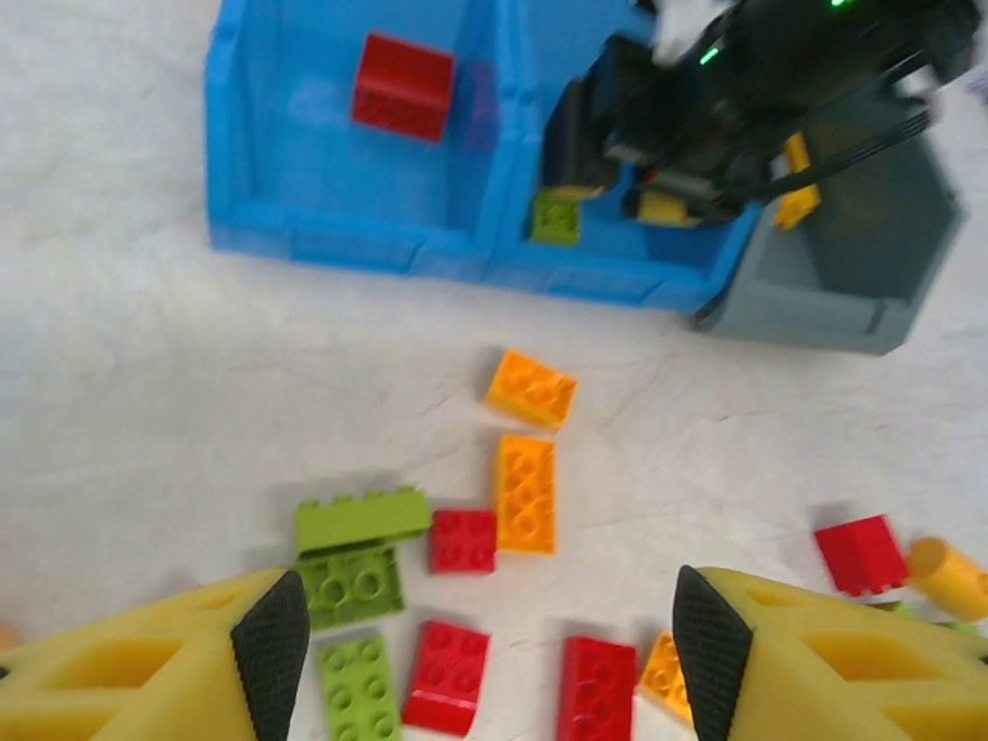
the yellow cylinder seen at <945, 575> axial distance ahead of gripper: 8.4 in
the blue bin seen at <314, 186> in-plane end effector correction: 4.4 in to the left / 0.3 in up
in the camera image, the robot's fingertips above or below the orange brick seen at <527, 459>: below
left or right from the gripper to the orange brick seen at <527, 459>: right
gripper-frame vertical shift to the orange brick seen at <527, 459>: 4.7 in down
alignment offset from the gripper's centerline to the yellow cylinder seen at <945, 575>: 11.4 in to the right / 8.2 in down
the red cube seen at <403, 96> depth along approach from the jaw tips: 14.7 in
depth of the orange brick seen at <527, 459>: 13.2 in
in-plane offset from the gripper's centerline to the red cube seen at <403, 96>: 2.1 in to the left / 2.4 in up
